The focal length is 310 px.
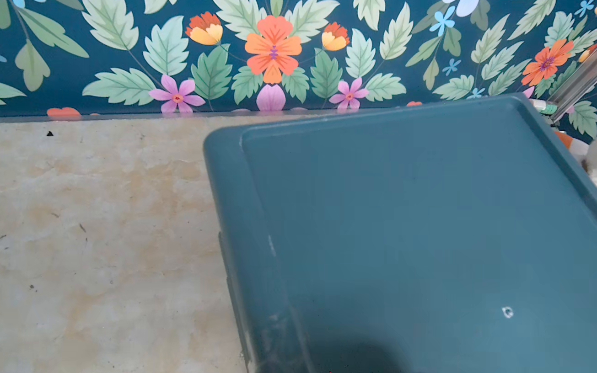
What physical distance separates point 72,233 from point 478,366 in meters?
0.35

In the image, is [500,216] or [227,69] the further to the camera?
[227,69]

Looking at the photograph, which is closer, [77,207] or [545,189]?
[545,189]

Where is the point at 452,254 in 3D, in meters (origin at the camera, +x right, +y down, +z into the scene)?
(0.064, 0.026, 0.117)

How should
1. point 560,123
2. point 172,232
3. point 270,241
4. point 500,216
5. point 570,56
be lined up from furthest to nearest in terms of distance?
point 560,123 > point 570,56 > point 172,232 > point 500,216 > point 270,241

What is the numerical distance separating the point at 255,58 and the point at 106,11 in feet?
0.50

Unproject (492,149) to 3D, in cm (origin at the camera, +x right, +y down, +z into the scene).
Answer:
(10.3, -1.8, 15.3)

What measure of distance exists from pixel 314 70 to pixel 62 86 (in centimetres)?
29.4

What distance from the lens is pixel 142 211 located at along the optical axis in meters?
0.34

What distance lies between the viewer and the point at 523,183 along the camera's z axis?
0.467 ft

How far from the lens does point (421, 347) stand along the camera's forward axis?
9.5 centimetres

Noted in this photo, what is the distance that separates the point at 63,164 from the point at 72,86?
9.4 centimetres

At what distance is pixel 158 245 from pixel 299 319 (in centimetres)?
26.4

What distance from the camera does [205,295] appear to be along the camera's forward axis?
0.30 m

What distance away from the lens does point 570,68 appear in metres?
0.55

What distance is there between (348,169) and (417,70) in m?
0.42

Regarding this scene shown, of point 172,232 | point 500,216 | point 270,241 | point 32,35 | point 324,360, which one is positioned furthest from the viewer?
point 32,35

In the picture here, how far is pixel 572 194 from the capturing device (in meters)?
0.14

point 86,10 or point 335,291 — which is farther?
point 86,10

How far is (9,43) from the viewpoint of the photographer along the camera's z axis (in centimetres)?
36.3

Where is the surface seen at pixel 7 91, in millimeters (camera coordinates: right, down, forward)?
(-311, -94, 393)

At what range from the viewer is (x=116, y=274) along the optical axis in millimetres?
303

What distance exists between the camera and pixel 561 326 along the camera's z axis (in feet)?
0.34
